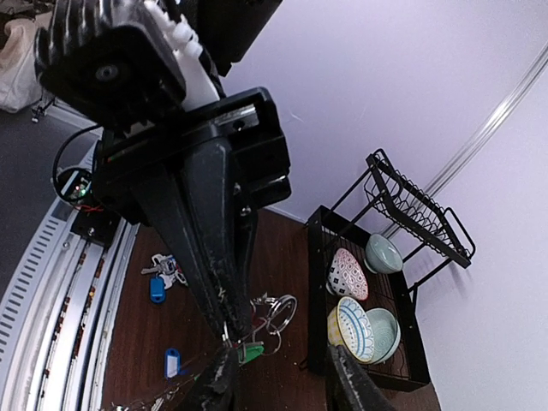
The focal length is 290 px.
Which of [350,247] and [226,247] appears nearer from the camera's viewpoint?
[226,247]

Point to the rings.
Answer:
(282,311)

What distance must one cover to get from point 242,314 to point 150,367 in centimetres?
29.6

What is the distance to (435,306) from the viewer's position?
0.66 m

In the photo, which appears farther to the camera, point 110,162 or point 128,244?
point 128,244

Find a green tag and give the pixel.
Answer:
(253, 351)

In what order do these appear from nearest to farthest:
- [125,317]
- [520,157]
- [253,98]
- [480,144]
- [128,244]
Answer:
[253,98] → [125,317] → [128,244] → [520,157] → [480,144]

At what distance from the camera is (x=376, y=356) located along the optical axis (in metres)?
0.44

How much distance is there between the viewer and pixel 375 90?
0.59 m

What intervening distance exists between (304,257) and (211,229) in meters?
0.55

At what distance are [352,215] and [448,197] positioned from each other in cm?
29.5

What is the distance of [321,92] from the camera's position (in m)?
0.59

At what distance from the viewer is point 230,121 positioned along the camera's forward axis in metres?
0.13

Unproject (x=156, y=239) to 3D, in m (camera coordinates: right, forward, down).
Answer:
(-0.203, 0.455, 0.061)

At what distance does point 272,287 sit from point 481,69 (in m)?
0.72

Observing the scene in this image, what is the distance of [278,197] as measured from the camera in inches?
6.81

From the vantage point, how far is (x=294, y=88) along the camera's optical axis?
0.58 m

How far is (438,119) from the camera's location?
25.70 inches

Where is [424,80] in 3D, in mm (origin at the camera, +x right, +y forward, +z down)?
(344, 581, -285)
